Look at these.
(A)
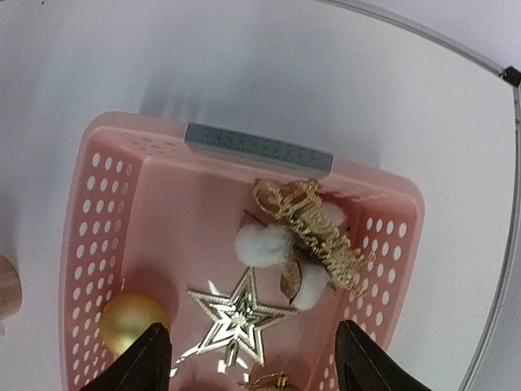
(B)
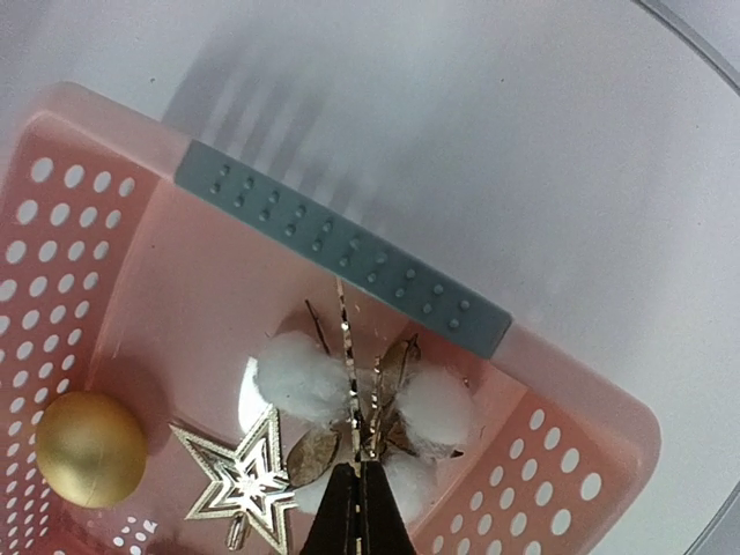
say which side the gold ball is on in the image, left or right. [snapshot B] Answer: left
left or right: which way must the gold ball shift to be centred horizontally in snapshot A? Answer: right
